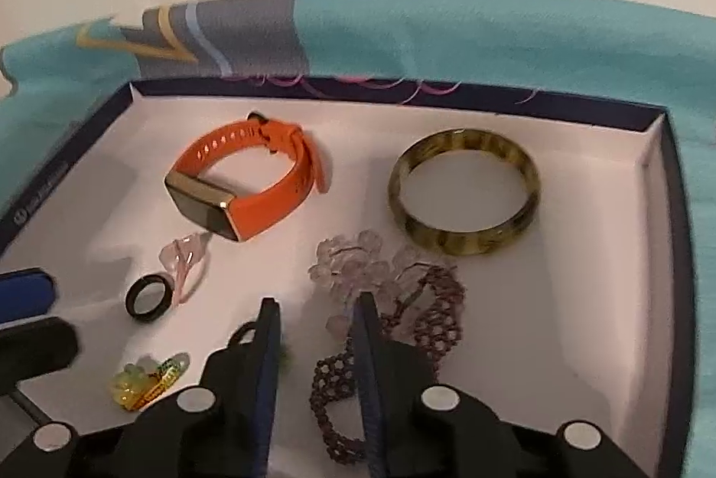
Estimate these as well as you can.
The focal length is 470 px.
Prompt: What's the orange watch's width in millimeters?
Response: To grasp the orange watch, the gripper must open about 65 mm.

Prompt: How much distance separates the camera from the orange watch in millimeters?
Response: The photo places the orange watch at a depth of 185 mm.

